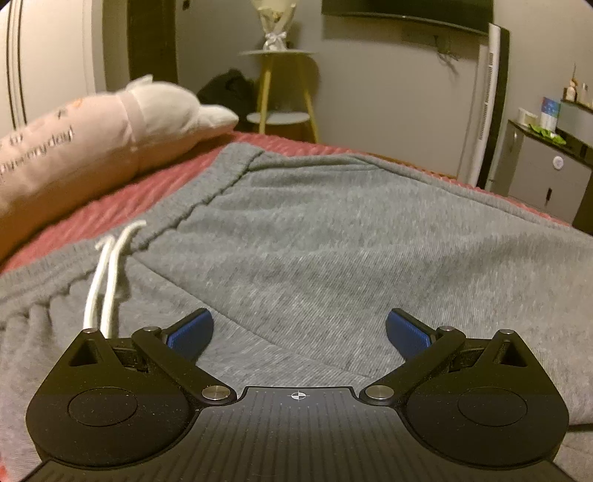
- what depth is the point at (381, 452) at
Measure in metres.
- 0.042 metres.
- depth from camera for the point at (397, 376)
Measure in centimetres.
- 6.7 centimetres.
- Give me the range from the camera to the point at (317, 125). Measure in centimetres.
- 172.0 centimetres.
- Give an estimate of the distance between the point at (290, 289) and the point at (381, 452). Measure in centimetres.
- 11.3 centimetres.
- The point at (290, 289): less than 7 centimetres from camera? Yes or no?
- No.
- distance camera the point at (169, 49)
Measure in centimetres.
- 164.1 centimetres.
